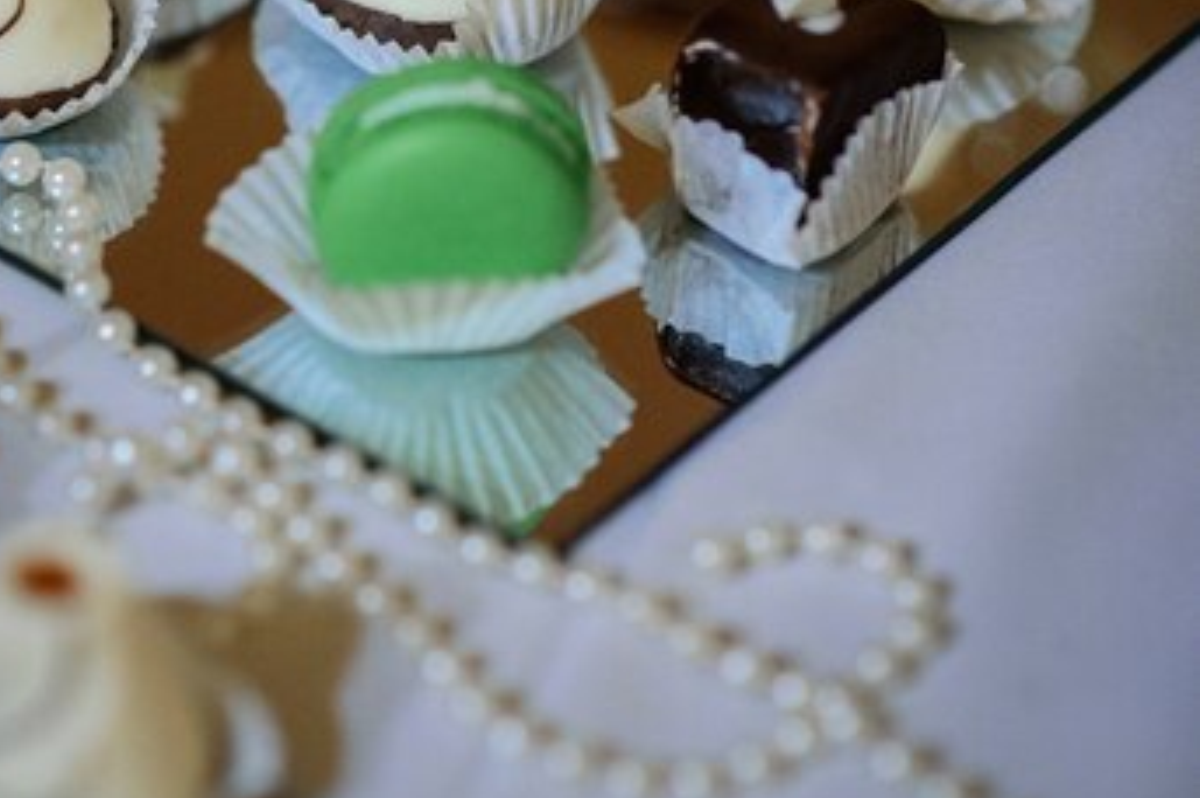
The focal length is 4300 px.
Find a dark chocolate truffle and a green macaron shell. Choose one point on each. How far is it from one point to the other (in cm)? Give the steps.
Dark chocolate truffle: at (802, 71), depth ≈ 68.7 cm
Green macaron shell: at (449, 176), depth ≈ 67.1 cm
Difference across the image ≈ 5.8 cm
Depth difference = 68.7 - 67.1 = 1.6 cm
Total distance = √(difference across the image² + depth difference²) = √(5.8² + 1.6²) = 6.0 cm
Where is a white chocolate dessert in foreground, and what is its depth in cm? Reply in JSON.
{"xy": [64, 722], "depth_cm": 58.9}
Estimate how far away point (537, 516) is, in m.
0.665
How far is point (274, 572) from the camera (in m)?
0.662
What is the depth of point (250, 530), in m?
0.667
